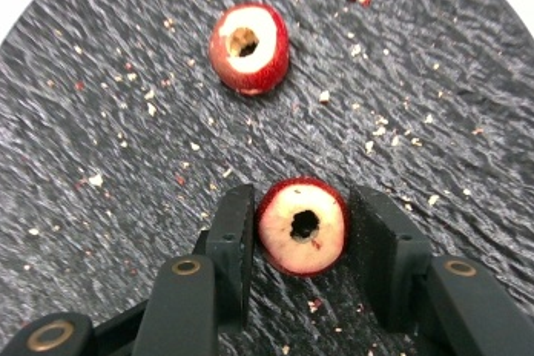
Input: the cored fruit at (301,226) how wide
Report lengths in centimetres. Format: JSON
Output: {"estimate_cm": 2.2}
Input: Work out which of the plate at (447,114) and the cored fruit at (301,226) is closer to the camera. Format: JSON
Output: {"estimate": "cored fruit"}
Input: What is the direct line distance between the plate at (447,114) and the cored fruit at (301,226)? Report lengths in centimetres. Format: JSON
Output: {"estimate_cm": 6.7}
